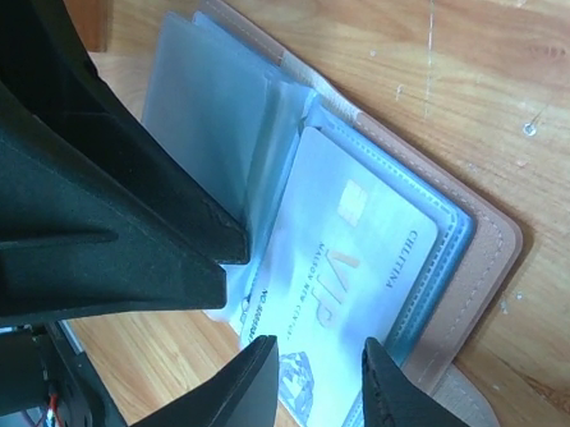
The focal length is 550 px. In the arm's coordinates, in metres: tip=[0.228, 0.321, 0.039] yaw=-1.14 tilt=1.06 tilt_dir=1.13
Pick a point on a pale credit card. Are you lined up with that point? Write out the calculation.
Pale credit card: at (352, 242)
Going straight down, the gripper lands at: (351, 342)
Offset right in the picture ≈ 0.001 m
Offset up in the picture ≈ 0.029 m
Picture right, in the arm's axes = (cos(yaw), sin(yaw)) = (cos(-1.14), sin(-1.14)) = (0.418, -0.909)
Picture up, in the arm's axes = (-sin(yaw), cos(yaw)) = (0.909, 0.418)
Move = offset right × picture right + offset up × picture up = 0.001 × (0.418, -0.909) + 0.029 × (0.909, 0.418) = (0.027, 0.011) m
Target = tip + move = (0.228, 0.321) + (0.027, 0.011) = (0.255, 0.332) m
Distance to move = √(0.027² + 0.011²) = 0.029 m
Lined up (within 0.02 m)? 0.029 ≥ 0.02, so no
